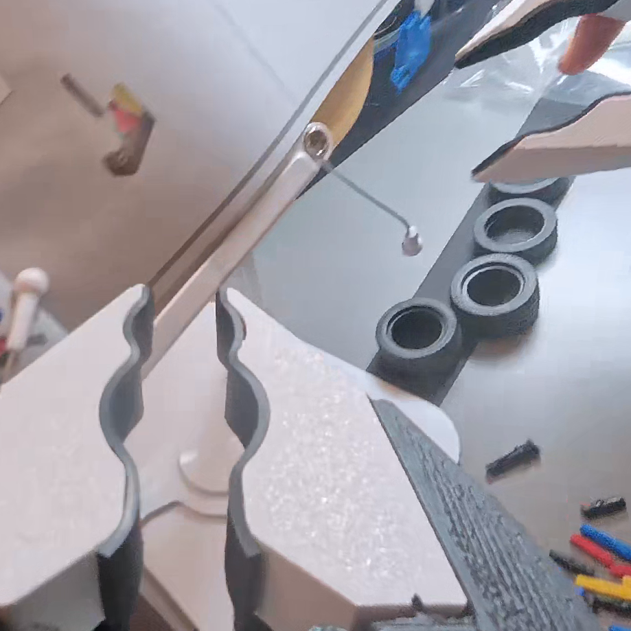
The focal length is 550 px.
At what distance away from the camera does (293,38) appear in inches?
8.50

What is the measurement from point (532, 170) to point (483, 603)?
192 millimetres

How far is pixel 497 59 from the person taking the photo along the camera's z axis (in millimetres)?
458

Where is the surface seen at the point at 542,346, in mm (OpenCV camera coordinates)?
(111, 17, 327)

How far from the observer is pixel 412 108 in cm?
48.1

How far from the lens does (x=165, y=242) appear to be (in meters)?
0.181

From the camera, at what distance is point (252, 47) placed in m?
0.204

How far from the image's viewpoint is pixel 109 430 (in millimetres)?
84

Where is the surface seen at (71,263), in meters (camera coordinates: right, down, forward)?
(-0.080, -0.017, 0.167)

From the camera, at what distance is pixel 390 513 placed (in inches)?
3.08

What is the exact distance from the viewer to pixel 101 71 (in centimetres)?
17.2

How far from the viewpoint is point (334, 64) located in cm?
22.8

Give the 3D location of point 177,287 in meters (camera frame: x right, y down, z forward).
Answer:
(-0.050, -0.010, 0.186)
